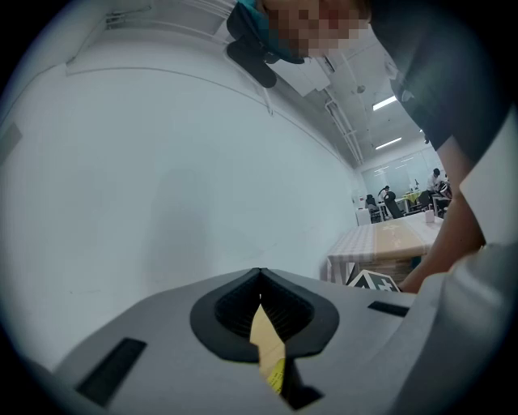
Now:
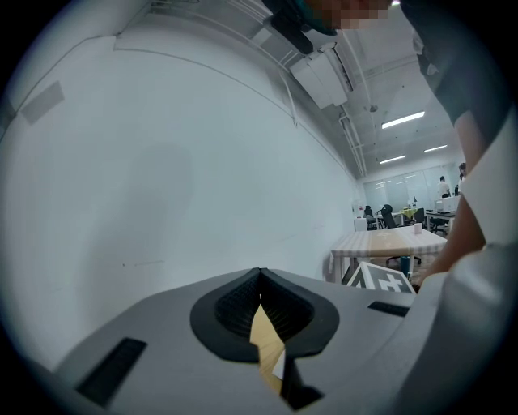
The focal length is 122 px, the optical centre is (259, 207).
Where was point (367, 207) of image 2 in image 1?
[369, 196]
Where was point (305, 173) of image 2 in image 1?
[286, 166]
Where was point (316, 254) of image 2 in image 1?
[310, 263]
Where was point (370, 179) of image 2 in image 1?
[368, 167]
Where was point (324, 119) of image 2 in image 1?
[310, 108]
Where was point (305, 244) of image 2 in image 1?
[291, 255]
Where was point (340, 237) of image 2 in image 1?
[340, 234]
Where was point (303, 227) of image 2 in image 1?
[285, 234]
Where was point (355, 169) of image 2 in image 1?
[351, 158]
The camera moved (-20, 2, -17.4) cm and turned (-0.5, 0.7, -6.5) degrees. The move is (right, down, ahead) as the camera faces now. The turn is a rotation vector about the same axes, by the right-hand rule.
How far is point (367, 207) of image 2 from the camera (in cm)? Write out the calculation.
Match in image 1: (369, 196)
Lens distortion: too large to triangulate
Estimated depth: about 499.9 cm
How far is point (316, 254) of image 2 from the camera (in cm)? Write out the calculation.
Match in image 1: (310, 263)
Lens distortion: too large to triangulate
Estimated depth: about 98.4 cm
